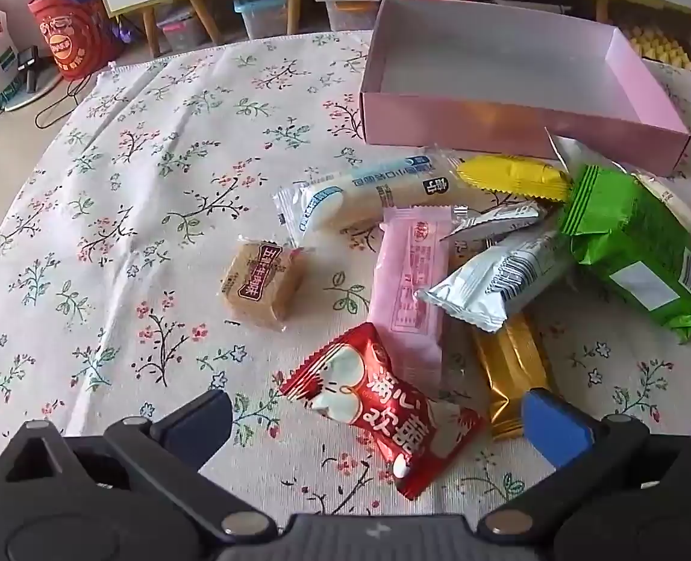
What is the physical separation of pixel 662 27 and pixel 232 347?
5.309 feet

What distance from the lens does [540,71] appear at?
0.37 meters

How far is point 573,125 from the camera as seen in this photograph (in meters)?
0.27

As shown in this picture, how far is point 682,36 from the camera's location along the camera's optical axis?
1.04 metres

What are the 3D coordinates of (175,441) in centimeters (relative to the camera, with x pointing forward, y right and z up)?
(10.2, -4.3, -4.0)

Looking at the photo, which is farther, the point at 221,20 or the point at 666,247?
the point at 221,20

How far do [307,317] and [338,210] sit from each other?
6.3 cm

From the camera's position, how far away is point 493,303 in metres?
0.18

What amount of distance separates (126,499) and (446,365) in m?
0.18

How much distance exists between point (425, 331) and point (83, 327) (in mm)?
214

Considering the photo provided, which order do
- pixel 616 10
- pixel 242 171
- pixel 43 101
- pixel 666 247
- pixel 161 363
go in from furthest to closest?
pixel 43 101, pixel 616 10, pixel 242 171, pixel 161 363, pixel 666 247

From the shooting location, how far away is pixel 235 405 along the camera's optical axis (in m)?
0.22

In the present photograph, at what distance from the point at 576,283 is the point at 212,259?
219mm

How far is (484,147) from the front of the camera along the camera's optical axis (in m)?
0.30

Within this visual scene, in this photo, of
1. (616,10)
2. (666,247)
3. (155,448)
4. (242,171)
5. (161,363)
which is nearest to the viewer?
(155,448)

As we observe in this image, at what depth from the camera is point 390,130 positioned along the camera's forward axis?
0.992 ft

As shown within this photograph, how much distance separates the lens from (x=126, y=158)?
0.35 metres

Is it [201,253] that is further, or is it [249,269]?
[201,253]

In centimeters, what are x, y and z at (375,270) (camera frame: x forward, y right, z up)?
(22.8, 1.5, 0.5)

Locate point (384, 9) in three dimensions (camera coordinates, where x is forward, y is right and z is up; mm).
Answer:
(378, 34, 263)

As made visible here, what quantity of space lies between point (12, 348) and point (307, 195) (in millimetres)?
238

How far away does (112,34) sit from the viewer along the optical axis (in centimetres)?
115.3

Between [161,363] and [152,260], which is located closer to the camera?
[161,363]
